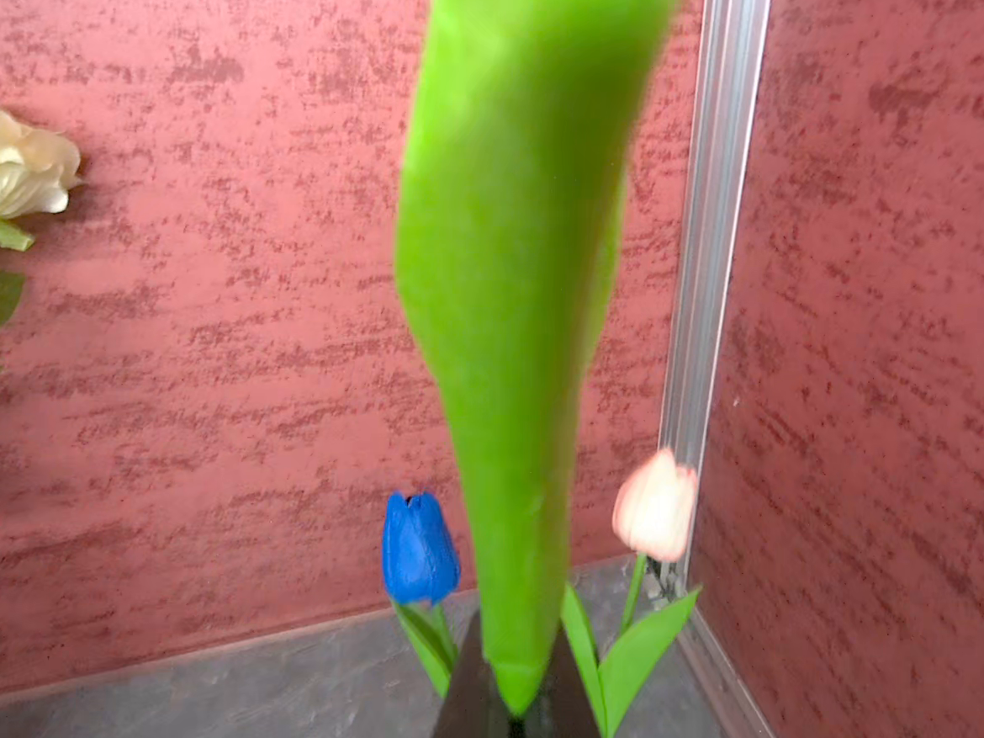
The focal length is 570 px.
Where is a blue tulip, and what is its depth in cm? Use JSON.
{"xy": [415, 549], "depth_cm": 23.6}
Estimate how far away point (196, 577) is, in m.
0.509
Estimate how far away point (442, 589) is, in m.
0.237
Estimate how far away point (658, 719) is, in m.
0.459
